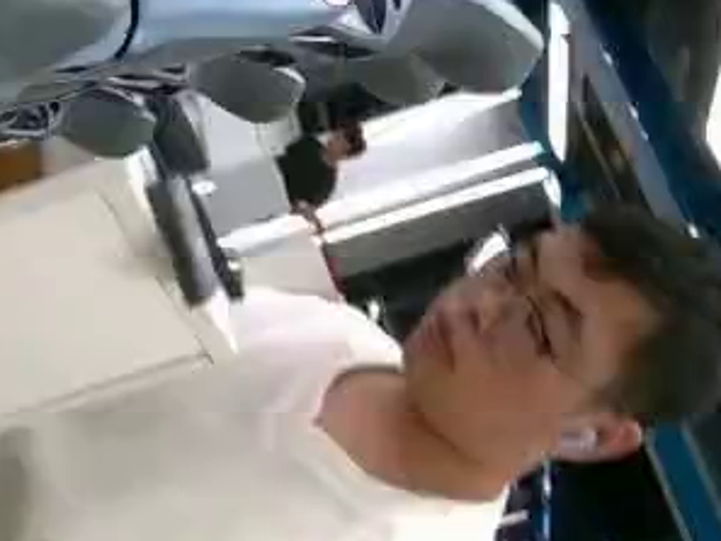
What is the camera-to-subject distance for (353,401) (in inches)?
31.96

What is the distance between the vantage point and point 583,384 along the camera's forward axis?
0.738 meters

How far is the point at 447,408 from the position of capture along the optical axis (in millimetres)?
767

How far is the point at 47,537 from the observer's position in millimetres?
752

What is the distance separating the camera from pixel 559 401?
744 millimetres

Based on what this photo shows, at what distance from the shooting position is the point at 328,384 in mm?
825

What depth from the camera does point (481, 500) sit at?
804 mm

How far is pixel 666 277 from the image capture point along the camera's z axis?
0.725m
